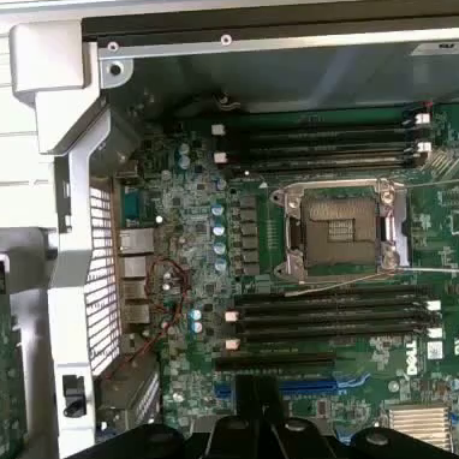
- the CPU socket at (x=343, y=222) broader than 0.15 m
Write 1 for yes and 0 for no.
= 0
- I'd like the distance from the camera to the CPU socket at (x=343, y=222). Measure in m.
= 0.352
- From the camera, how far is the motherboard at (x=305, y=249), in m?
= 0.353
